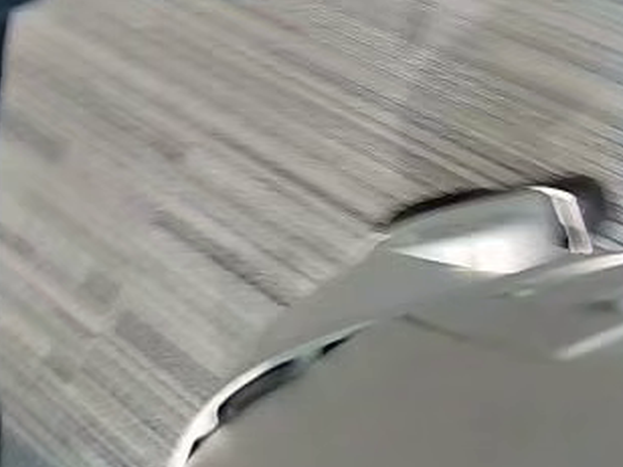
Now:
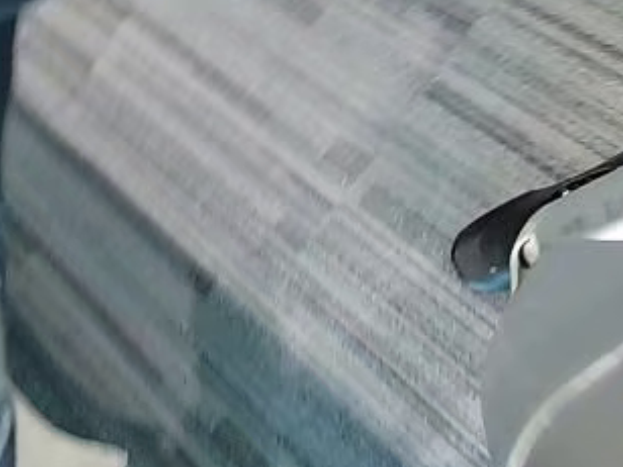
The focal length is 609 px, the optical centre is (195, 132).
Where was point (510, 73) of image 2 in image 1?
[182, 160]
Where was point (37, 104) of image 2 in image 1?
out of view
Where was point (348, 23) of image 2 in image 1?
[53, 119]
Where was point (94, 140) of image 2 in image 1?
out of view
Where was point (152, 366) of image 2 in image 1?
out of view
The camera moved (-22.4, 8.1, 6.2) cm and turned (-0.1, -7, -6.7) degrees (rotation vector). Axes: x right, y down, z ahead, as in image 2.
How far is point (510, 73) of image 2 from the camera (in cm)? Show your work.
Same point in image 1: (182, 160)
Lens distortion: small
With the camera's turn undone = (182, 160) rotated by (0.1, 7, 6.7) degrees = (253, 162)
Disparity in x = 253 - 510 = -257 px
Pixels from centre = 253 - 195 = 58 px
Depth = (focal length * move right - pixels from centre * move ahead) / disparity = (609 * (-22.4) - 58 * 6.2) / (-257) = (-13641.6 - 359.6) / (-257) = -14001.2 / (-257) = 54.5 cm
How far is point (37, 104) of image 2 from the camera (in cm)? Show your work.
Same point in image 1: out of view, so can't triangulate
Estimated depth: about 74.4 cm
